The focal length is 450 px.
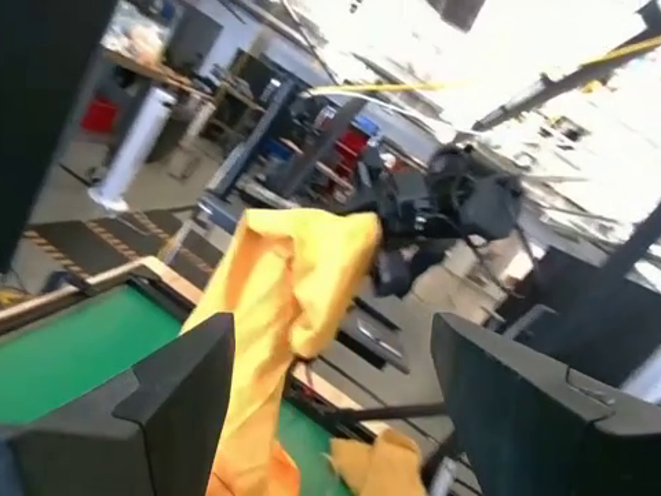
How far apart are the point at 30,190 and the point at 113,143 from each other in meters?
1.62

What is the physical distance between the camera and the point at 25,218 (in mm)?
1786

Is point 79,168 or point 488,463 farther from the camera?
point 79,168

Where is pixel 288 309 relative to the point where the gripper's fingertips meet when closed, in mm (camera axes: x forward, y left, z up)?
(360, 46, -45)

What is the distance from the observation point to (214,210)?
127.0 cm

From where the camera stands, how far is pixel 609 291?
0.78 meters

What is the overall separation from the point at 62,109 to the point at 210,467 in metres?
1.97

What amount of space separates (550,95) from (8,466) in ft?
11.65

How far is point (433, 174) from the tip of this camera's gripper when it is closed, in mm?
422

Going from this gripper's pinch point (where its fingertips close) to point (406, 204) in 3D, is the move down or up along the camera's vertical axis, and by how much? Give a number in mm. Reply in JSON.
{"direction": "up", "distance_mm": 67}

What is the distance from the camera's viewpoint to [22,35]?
1.43 metres

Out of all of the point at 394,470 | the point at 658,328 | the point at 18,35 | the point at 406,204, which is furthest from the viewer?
the point at 658,328

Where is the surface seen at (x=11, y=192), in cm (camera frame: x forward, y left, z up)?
(168.4, 128.2, 22.5)

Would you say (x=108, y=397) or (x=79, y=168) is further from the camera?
(x=79, y=168)

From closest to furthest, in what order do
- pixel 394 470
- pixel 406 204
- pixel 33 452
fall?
pixel 33 452 → pixel 406 204 → pixel 394 470

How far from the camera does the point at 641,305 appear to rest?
3523 mm

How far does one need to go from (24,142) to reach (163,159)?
10.231 ft

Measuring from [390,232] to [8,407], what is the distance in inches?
19.83

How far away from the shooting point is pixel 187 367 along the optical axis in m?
0.07

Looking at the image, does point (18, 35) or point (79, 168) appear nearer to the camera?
point (18, 35)

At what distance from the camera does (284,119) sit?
1287mm

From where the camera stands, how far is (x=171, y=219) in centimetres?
357.2

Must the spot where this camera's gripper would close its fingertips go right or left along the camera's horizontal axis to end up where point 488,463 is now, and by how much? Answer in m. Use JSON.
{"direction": "right", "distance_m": 0.028}

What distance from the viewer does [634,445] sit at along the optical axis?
54mm

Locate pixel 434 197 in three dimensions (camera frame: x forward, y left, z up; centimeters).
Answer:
(48.5, -10.9, 5.3)

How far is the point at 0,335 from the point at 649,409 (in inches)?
28.77

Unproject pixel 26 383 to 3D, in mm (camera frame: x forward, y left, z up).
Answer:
(548, 398, -178)
